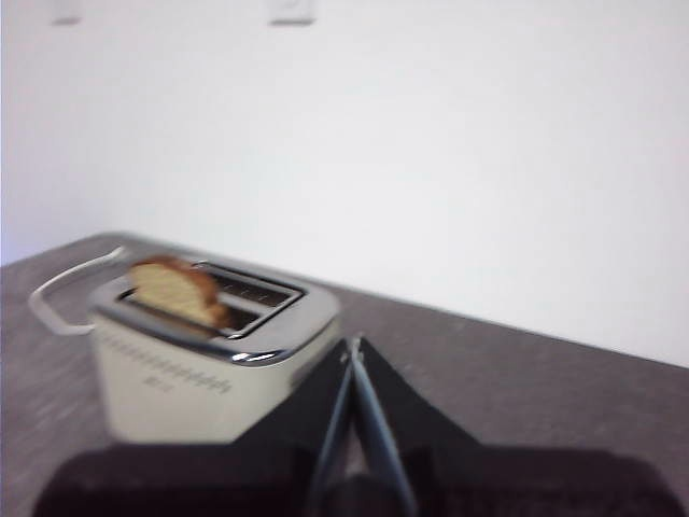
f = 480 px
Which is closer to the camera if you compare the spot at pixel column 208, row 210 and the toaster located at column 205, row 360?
The toaster located at column 205, row 360 is closer to the camera.
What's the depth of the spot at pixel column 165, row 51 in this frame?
The depth is 91.1 cm.
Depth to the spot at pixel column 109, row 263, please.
Roughly 100.9 cm.
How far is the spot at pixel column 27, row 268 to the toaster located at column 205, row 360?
77.0 cm
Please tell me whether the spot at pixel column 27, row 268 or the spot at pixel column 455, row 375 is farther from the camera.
That would be the spot at pixel column 27, row 268.
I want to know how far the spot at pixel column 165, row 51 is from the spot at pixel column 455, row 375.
The distance is about 77.5 cm.
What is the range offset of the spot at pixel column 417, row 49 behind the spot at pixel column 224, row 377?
31.2 cm, approximately.
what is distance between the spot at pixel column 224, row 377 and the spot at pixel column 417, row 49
Looks like 55.7 cm.
